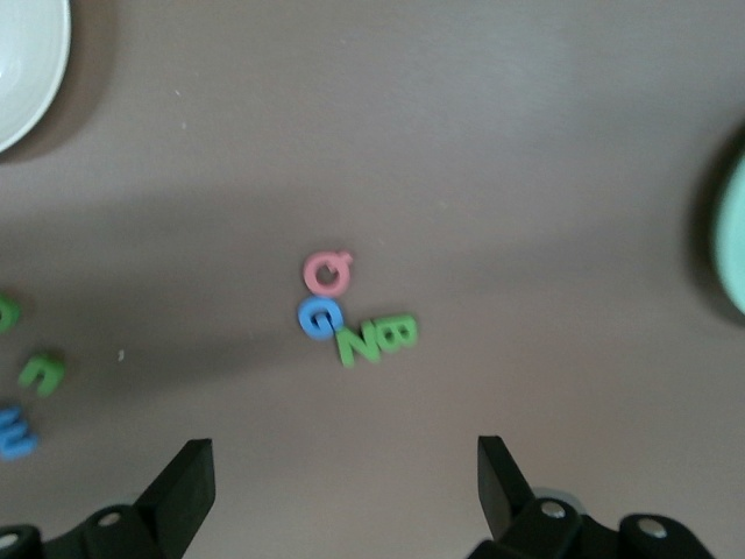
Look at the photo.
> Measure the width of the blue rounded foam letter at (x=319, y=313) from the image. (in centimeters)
3.3 cm
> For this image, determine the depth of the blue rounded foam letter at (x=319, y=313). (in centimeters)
34.4 cm
